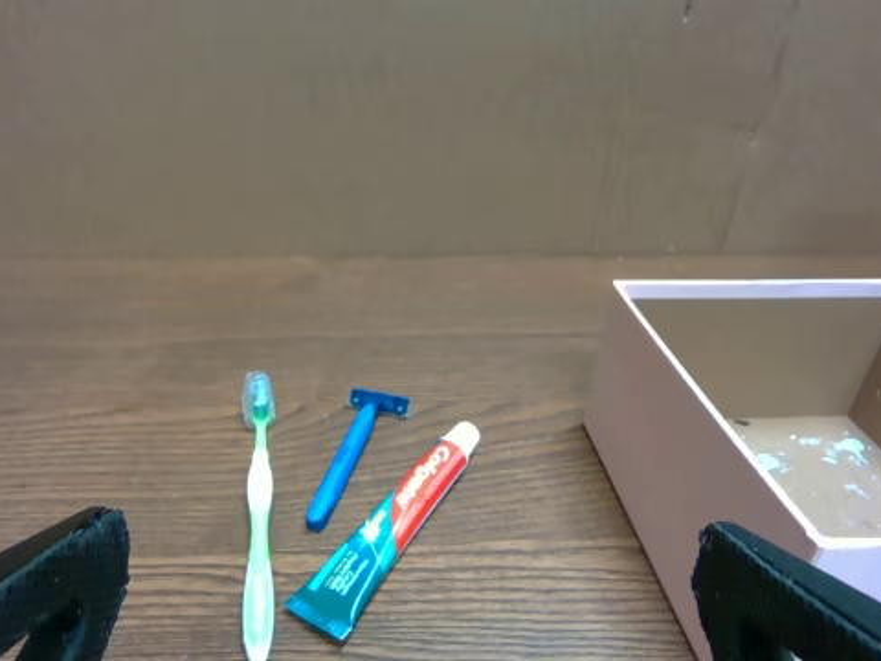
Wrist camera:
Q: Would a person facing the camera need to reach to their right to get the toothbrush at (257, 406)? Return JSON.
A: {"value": "yes"}
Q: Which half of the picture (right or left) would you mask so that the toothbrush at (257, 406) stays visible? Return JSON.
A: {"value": "right"}
